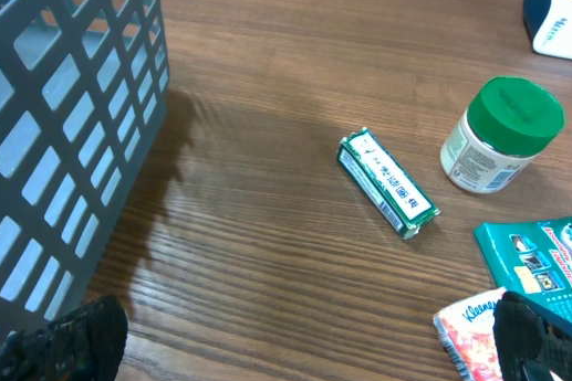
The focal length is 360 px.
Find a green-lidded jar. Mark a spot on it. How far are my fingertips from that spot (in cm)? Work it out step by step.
Where the fingertips would meet: at (308, 313), depth: about 9.5 cm
Green-lidded jar: at (513, 119), depth: about 26.3 cm
Forward = object depth - fingertip depth = 26.3 - 9.5 = 16.8 cm
Right of the fingertips: about 15.0 cm
Down from the fingertips: about -8.3 cm
Distance = sqrt(forward^2 + right^2 + down^2) = sqrt(16.8^2 + 15.0^2 + (-8.3)^2) = 24.0 cm
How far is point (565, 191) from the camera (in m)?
0.34
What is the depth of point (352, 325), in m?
0.25
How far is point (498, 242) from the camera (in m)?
0.28
